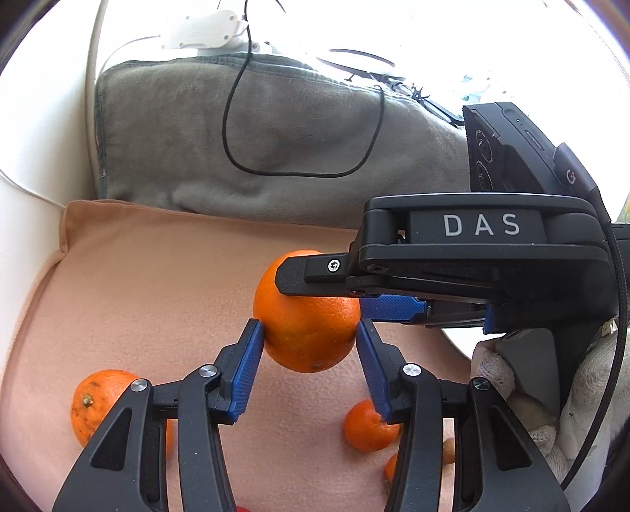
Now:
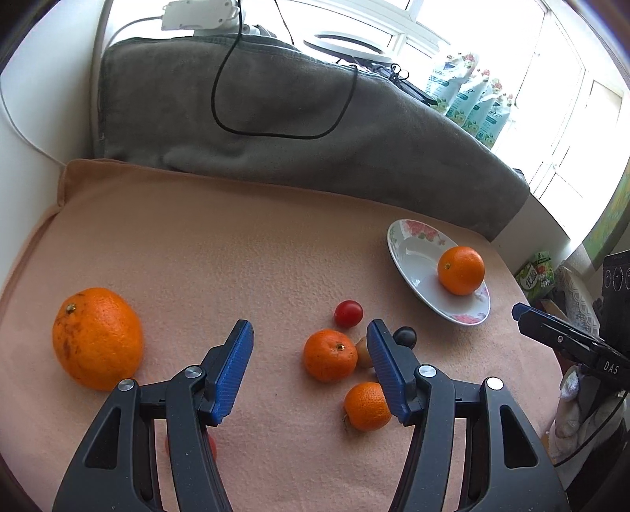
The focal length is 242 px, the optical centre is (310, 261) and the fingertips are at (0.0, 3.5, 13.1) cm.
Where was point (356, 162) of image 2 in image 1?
[387, 197]
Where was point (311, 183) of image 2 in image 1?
[338, 222]
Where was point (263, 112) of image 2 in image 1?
[282, 145]
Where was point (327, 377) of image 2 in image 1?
[370, 449]
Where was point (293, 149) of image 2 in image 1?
[318, 186]
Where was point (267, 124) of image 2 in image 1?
[287, 158]
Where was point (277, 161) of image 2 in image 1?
[301, 200]
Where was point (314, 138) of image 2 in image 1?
[341, 176]
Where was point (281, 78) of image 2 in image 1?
[302, 105]
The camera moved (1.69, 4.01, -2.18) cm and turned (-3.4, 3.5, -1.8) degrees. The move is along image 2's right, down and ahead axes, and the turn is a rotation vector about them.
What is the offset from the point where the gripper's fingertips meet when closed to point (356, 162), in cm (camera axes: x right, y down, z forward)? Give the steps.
Match in image 1: (387, 197)
Lens distortion: too large to triangulate
Estimated depth ≈ 29.5 cm
Right of the camera ≈ 6.1 cm
Down from the camera ≈ -13.1 cm
From the fingertips = (right, down, depth) - fingertips = (6.1, -13.1, 29.5) - (0.0, 3.5, 13.1) = (6.1, -16.6, 16.4) cm
If I closed now, would that point be between the fingertips? no
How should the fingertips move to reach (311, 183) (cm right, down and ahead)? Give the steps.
Match in image 1: (338, 222)
Lens distortion: too large to triangulate
Estimated depth ≈ 31.7 cm
Right of the camera ≈ 0.1 cm
Down from the camera ≈ -10.6 cm
From the fingertips = (right, down, depth) - fingertips = (0.1, -10.6, 31.7) - (0.0, 3.5, 13.1) = (0.1, -14.1, 18.6) cm
If I closed now, would that point be between the fingertips? no
